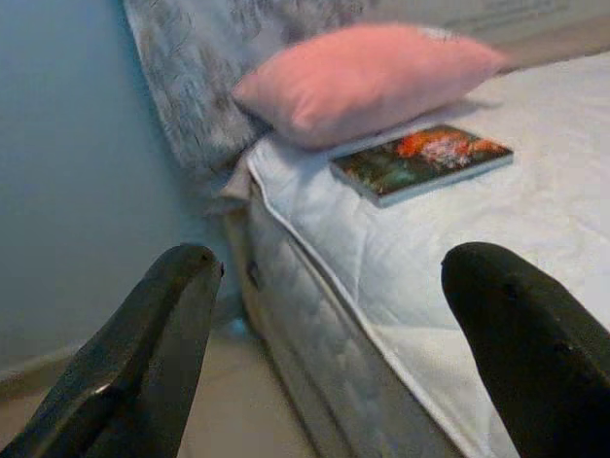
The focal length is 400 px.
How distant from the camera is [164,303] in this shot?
0.072 meters

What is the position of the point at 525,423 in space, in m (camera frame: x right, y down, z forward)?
(0.042, 0.037, 0.075)

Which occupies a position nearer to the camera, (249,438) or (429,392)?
(429,392)

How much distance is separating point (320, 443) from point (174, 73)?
722mm

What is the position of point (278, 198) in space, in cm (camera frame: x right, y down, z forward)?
(-4.0, -4.6, 59.7)

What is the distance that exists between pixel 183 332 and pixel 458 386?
26.1 centimetres

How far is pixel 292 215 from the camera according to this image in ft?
1.846

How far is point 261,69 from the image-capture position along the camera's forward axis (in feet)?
2.173

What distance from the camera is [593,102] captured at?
0.628 metres

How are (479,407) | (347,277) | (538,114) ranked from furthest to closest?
(538,114)
(347,277)
(479,407)

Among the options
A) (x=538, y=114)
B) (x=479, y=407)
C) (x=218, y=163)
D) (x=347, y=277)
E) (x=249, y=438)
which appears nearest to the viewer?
(x=479, y=407)

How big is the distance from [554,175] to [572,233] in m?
0.124

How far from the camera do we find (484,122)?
0.609 m

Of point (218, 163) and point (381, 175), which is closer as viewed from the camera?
point (381, 175)

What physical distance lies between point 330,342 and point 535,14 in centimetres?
89.8

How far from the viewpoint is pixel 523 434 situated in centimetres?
7.6

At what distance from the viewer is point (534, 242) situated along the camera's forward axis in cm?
35.4

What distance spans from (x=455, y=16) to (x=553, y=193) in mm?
607

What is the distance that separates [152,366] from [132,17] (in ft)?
2.512

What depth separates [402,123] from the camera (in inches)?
24.42

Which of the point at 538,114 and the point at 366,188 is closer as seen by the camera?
the point at 366,188

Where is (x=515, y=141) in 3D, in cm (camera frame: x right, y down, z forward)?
(28.9, -12.0, 54.0)

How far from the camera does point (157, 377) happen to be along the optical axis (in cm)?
6.5
